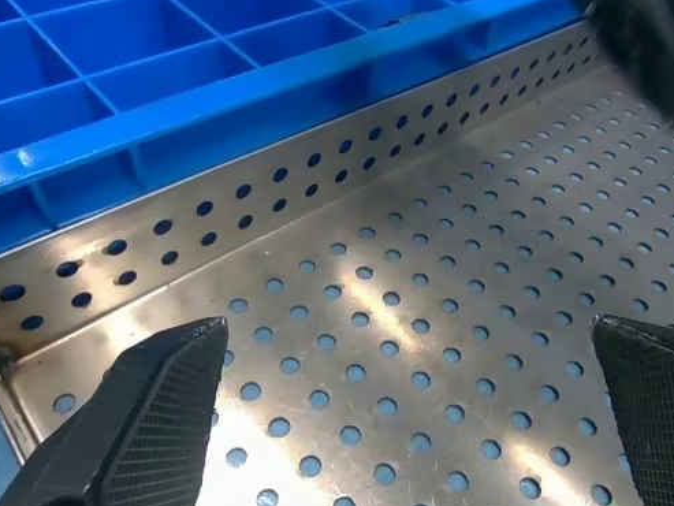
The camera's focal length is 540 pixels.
What's the depth to the point at <419, 456>?
Along the camera's viewing axis, the point at <419, 456> is 16.7 cm out.
Does the gap between the lens and the point at <75, 386> exceed 40 cm?
No
What's the camera's distance to the point at <386, 365>?
The point at <386, 365> sits 18.8 cm from the camera.
From the camera's point of view, how much farther is the point at <613, 208> than the point at <399, 402>?
Relative to the point at <399, 402>, the point at <613, 208> is further back by 7.7 cm.
what's the real distance the point at <386, 365> to the point at <399, 402>
As the crow flies, the point at <386, 365> to the point at <399, 402> is 1.4 cm.
If you measured straight from the point at <208, 308> to the point at <75, 386> with a ruler, what would you get?
The point at <75, 386> lies at a distance from the point at <208, 308> of about 5.0 cm.
